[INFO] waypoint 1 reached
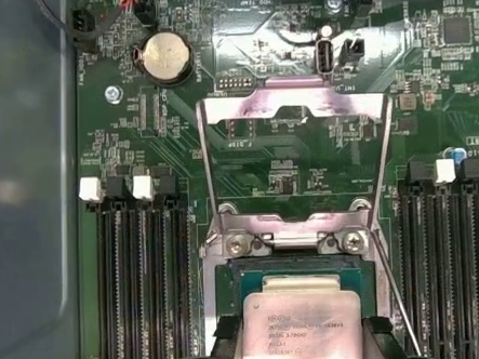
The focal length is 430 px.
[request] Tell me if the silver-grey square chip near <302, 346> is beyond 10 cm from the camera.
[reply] yes
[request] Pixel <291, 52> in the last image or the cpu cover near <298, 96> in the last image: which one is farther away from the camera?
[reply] pixel <291, 52> in the last image
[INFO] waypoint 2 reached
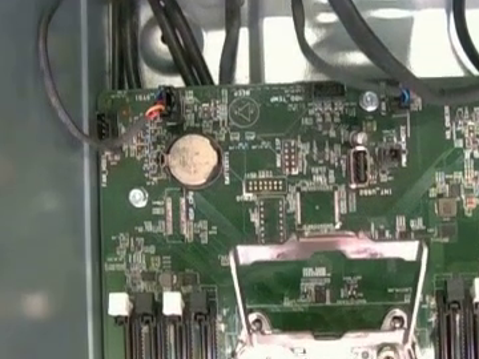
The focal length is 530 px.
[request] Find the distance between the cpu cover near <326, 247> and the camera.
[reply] 20.8 cm
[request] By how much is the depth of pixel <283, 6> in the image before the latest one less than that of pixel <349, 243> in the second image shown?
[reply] 2.7 cm
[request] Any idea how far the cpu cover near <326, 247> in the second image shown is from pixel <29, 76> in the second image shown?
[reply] 12.3 cm
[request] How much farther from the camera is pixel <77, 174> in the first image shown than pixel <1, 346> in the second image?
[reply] 3.0 cm
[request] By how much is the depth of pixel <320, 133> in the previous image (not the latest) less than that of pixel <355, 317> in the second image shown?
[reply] 2.9 cm
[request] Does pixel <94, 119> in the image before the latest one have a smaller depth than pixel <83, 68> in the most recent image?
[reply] yes
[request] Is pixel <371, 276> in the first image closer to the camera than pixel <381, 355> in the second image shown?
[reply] yes
